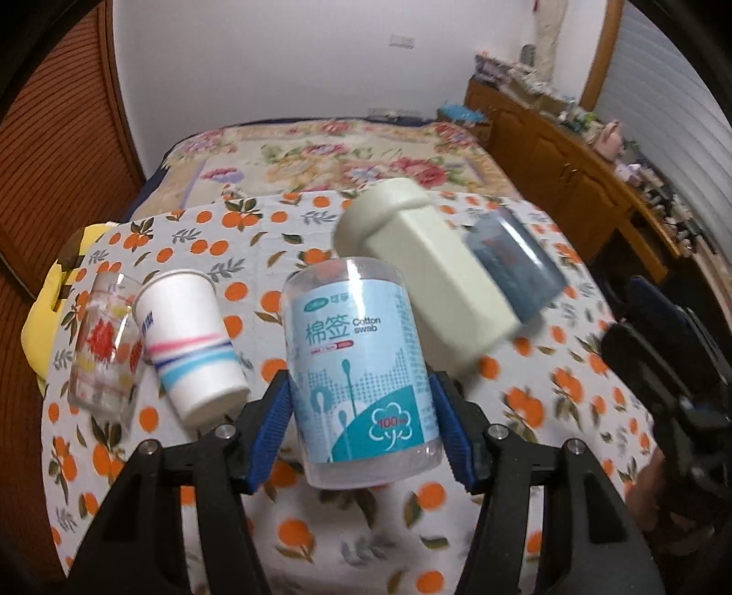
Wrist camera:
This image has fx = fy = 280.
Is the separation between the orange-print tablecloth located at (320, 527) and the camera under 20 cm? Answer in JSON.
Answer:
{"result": true}
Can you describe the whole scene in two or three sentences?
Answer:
A pair of dark gripper fingers with blue pads holds a clear container with a light blue label above a table. The table is covered with a white cloth printed with orange fruit and leaves, and several cups and other containers stand on it. Behind it are a floral-patterned surface, a pale wall and a wooden cabinet with clutter on top.
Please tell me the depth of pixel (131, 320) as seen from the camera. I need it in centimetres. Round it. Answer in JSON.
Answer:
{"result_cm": 15}
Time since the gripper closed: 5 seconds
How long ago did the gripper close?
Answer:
The gripper closed 5 seconds ago.
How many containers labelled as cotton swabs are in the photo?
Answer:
Just one
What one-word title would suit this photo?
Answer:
Grasping
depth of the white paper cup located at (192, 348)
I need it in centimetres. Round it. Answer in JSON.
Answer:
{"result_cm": 14}
